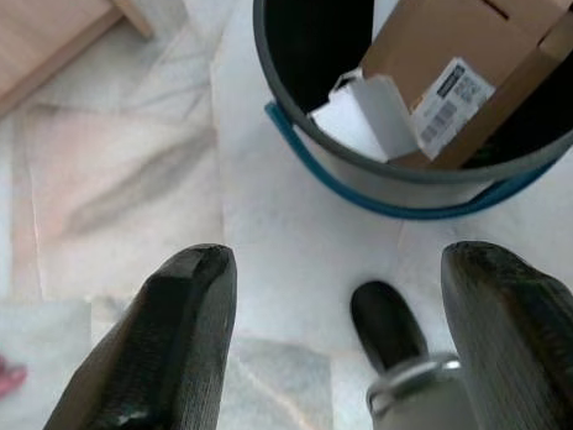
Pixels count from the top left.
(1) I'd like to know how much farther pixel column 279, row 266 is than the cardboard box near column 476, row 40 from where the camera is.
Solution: 19.3 cm
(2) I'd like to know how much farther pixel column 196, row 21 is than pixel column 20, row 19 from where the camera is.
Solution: 15.4 cm
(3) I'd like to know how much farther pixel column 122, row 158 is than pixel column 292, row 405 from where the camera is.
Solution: 12.1 cm
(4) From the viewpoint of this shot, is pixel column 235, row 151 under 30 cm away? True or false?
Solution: false
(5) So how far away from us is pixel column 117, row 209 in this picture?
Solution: 71.2 cm
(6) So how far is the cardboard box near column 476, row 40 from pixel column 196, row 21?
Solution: 44.0 cm
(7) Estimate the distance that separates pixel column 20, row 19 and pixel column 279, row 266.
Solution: 42.7 cm
